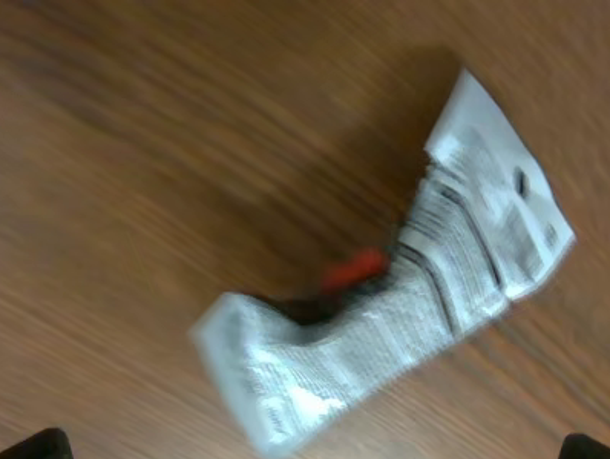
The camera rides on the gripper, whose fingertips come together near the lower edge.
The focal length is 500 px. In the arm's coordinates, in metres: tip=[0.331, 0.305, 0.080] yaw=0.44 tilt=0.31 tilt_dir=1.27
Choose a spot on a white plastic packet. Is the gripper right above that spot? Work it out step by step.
White plastic packet: pixel (486, 240)
Where the gripper would land: (261, 324)
Offset right in the image ≈ 0.067 m
Offset up in the image ≈ 0.032 m
Image right, in the arm's axes = (cos(yaw), sin(yaw)) = (cos(0.44), sin(0.44)) = (0.905, 0.426)
Image up, in the arm's axes = (-sin(yaw), cos(yaw)) = (-0.426, 0.905)
Move = offset right · image right + offset up · image up = 0.067 · (0.905, 0.426) + 0.032 · (-0.426, 0.905) = (0.047, 0.058) m
Goal = tip + move = (0.331, 0.305) + (0.047, 0.058) = (0.378, 0.363) m
Length of the move = √(0.047² + 0.058²) = 0.075 m
Lined up (within 0.02 m)? 0.075 ≥ 0.02, so no
